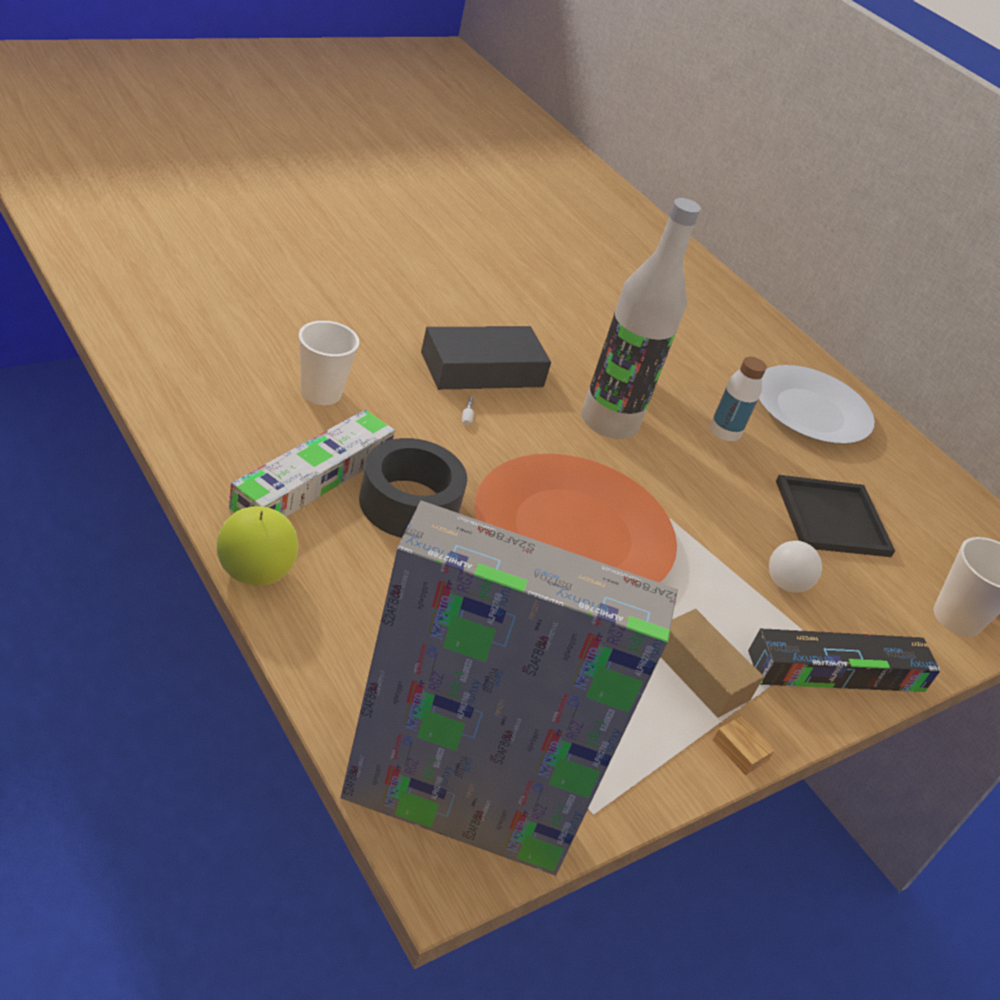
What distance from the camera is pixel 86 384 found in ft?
7.487

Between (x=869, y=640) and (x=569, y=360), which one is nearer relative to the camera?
(x=869, y=640)

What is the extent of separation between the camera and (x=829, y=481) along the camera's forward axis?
144.6cm

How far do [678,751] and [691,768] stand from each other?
2.0 cm

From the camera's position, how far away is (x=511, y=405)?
143.6 centimetres

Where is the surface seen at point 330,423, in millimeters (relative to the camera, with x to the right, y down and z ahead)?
(-194, -88, 1333)

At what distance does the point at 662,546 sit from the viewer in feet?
4.194

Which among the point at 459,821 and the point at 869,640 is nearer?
the point at 459,821

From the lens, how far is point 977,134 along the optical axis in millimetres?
1435

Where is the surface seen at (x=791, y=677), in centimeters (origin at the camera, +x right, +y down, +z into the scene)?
(29.4, 17.9, 117.1)

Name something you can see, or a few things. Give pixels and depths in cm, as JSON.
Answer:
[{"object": "bottle", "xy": [641, 332], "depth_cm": 133.1}, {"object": "cup", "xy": [324, 368], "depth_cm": 131.0}]

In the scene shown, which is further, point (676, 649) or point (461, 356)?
point (461, 356)

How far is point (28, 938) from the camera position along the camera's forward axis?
4.829ft

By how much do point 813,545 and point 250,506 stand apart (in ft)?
2.113

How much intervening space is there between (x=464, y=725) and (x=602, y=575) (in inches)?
6.63

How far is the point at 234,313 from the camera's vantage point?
57.11 inches

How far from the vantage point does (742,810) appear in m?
1.867

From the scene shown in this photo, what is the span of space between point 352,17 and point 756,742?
1.634 metres
